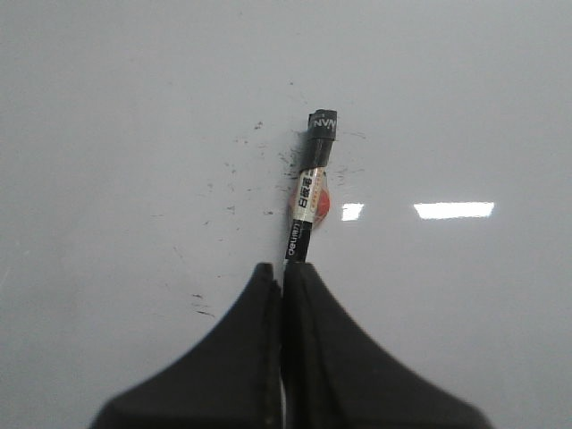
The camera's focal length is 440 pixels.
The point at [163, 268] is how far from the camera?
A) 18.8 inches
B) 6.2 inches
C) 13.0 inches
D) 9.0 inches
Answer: C
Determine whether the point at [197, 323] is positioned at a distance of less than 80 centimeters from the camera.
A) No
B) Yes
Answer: B
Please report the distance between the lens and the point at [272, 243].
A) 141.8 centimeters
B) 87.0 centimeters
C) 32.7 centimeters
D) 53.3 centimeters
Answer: C
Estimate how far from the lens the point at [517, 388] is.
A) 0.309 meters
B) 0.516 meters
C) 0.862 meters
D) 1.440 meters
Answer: A
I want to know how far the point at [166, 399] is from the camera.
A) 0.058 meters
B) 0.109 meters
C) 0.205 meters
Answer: A
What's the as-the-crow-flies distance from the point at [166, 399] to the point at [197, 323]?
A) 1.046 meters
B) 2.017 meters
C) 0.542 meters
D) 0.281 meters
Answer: D
